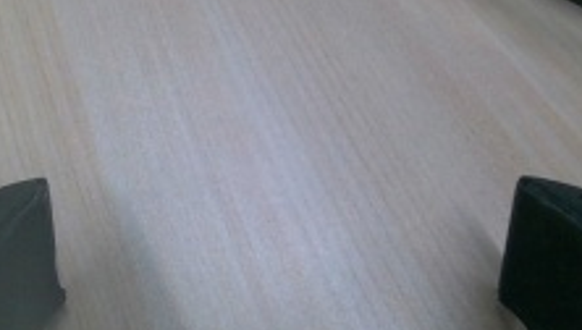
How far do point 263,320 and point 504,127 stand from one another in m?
0.068

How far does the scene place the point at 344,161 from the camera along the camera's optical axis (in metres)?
0.121

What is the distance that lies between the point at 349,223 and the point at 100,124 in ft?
0.185

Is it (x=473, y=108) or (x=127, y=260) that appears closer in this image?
(x=127, y=260)

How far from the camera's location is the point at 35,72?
0.125m

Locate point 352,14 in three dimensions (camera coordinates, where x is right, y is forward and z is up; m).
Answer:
(0.015, 0.141, 0.036)

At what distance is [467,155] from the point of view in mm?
125

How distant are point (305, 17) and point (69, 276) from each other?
8.1 cm

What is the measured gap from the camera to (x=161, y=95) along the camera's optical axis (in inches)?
4.91

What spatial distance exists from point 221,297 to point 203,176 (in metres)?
0.025

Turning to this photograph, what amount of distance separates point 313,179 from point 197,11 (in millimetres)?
52

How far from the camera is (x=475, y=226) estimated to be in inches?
4.61

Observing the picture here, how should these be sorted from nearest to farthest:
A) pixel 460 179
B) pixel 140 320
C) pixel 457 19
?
1. pixel 140 320
2. pixel 460 179
3. pixel 457 19

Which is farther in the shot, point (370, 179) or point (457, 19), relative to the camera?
point (457, 19)

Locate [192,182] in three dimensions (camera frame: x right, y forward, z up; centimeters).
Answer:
(-2.0, 11.5, -0.4)

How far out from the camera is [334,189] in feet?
0.385

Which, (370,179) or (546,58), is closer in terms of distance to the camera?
(370,179)

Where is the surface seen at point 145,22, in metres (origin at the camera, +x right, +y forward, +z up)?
(-0.035, 0.134, 0.034)

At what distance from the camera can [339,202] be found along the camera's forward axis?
0.116 m

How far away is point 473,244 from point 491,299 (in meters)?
0.011

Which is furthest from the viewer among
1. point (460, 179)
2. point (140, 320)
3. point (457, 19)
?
point (457, 19)

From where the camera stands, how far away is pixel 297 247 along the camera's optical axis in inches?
4.35

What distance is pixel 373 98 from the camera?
0.129 metres
